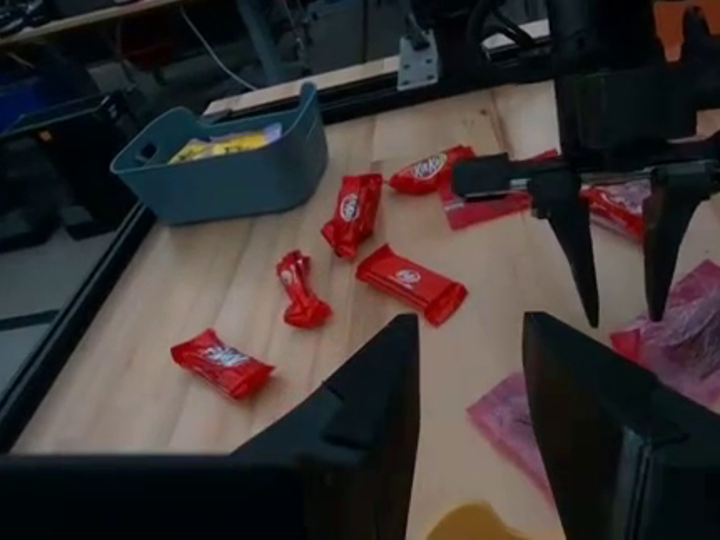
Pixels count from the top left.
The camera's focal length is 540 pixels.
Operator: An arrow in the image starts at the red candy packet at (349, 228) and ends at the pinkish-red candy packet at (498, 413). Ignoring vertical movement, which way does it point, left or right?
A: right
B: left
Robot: A: right
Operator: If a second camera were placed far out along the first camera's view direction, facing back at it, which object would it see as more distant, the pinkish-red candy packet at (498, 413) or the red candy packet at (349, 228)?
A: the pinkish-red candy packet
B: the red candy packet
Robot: A: the pinkish-red candy packet
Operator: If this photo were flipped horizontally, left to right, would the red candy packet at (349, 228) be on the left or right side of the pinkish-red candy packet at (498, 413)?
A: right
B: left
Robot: A: right
